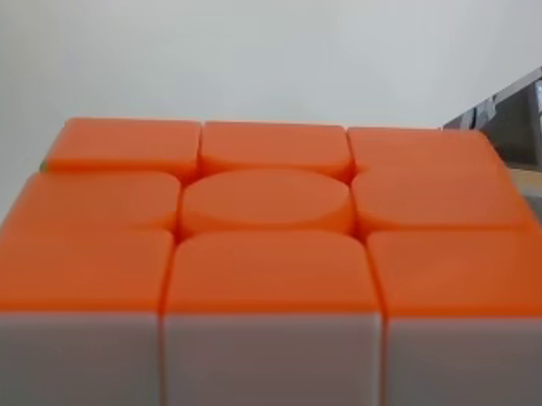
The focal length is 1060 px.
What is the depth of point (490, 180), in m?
0.111
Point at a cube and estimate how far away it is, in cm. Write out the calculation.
Position in the image: (272, 311)
Edges: (166, 363), (379, 363)
Span in pixels = 379 - 166 = 213 px
Physical span: about 1.7 cm
Depth = focal length * physical span / span in pixels = 1060 * 1.7 / 213 = 8.5 cm
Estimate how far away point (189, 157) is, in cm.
11.6
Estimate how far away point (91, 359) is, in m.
0.084
